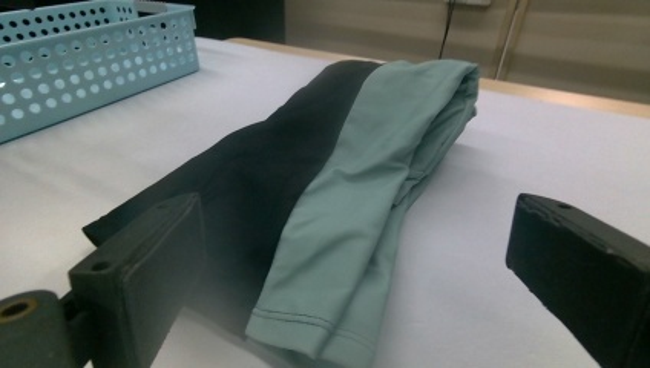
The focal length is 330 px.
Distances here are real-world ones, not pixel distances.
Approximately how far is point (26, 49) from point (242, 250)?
31.6 cm

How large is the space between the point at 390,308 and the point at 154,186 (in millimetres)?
168

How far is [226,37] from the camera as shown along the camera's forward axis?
1195mm

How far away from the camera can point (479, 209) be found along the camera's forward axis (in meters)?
0.237

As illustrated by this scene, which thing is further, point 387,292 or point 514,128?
point 514,128

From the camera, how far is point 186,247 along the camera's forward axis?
0.081 metres

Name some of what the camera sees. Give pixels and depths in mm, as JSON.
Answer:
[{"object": "garment", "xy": [361, 200], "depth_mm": 196}, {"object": "basket", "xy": [85, 62], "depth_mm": 354}]

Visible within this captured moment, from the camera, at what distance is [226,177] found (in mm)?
217

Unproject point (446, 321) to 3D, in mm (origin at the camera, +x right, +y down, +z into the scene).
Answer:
(63, 71, 171)

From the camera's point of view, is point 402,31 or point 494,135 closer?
point 494,135

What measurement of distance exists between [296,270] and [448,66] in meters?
0.177

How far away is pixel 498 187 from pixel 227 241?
0.668 feet

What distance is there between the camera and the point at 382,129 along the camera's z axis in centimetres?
22.6

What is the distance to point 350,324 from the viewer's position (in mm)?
151

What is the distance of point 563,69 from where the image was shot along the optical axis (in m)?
1.260

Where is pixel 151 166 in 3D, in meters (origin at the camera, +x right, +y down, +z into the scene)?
(-0.150, -0.015, 0.287)

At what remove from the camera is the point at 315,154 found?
225 mm

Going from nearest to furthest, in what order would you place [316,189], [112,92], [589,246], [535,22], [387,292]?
[589,246]
[387,292]
[316,189]
[112,92]
[535,22]
